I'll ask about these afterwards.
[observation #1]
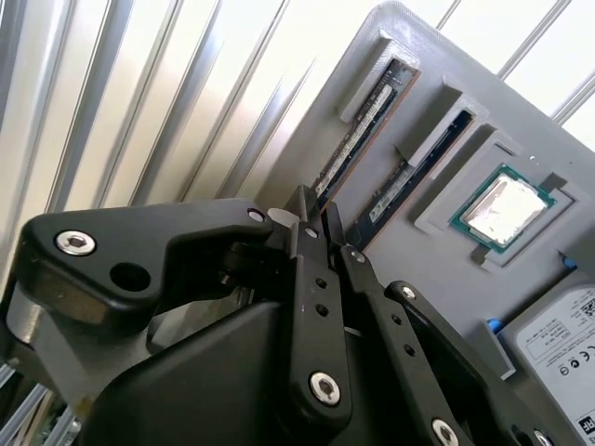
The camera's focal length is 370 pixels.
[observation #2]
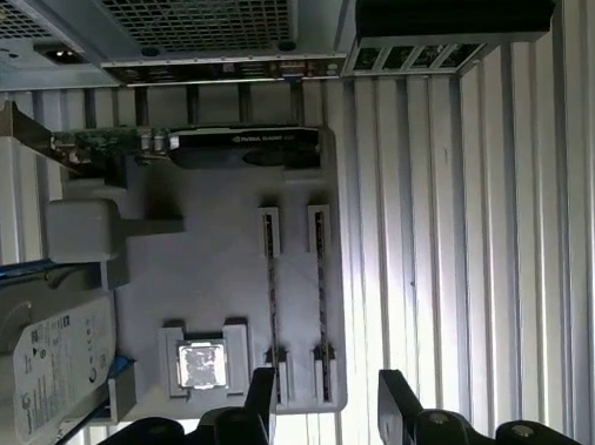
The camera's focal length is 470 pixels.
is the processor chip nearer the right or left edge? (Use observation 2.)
Left.
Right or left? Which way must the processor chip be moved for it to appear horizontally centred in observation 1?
Left.
